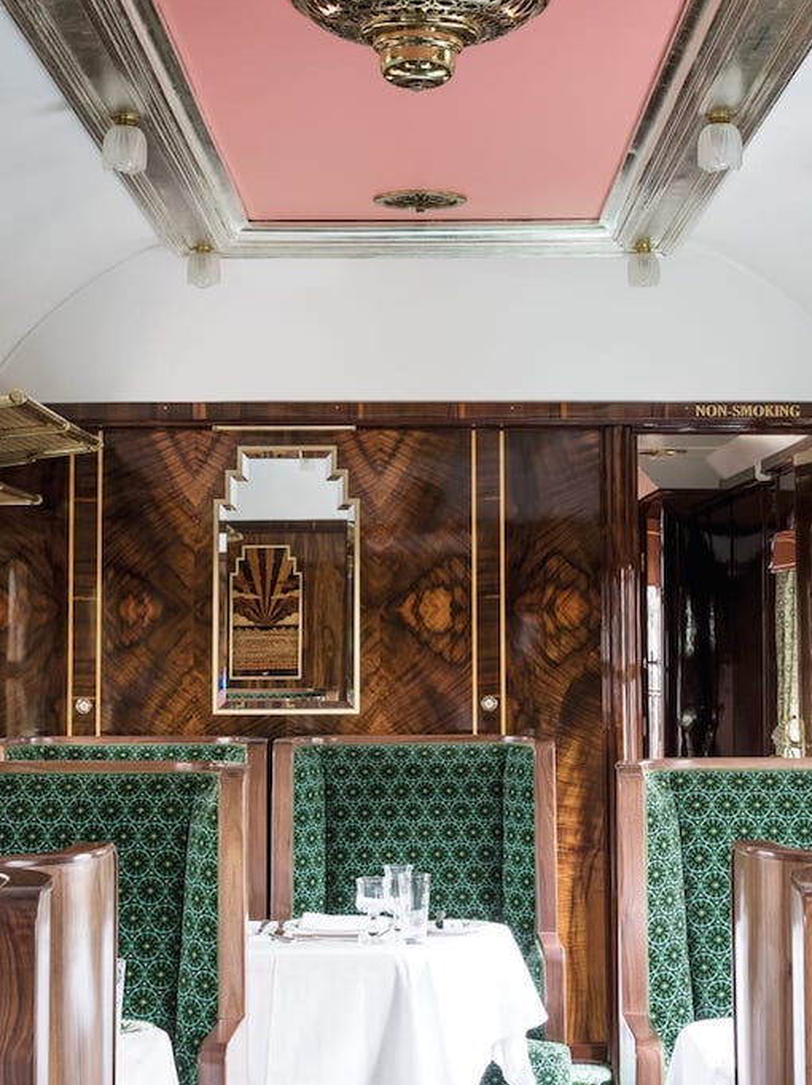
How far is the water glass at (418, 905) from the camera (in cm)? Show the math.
Endpoints: (419, 871), (414, 940)
True span ≈ 19.8 cm
Apparent span = √((419 − 414)² + (940 − 871)²) = 69 px
Focal length ≈ 1810 px
Depth = focal length × true span / apparent span = 1810 × 19.8 / 69 = 519.4 cm
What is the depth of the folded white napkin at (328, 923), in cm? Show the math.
Endpoints: (280, 923), (377, 924)
True span ≈ 27.8 cm
Apparent span = √((377 − 280)² + (924 − 923)²) = 97 px
Depth = focal length × true span / apparent span = 1810 × 27.8 / 97 = 518.7 cm
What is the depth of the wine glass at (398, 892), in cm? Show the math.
Endpoints: (398, 863), (398, 922)
True span ≈ 17.0 cm
Apparent span = 922 − 863 = 59 px
Depth = focal length × true span / apparent span = 1810 × 17.0 / 59 = 521.5 cm
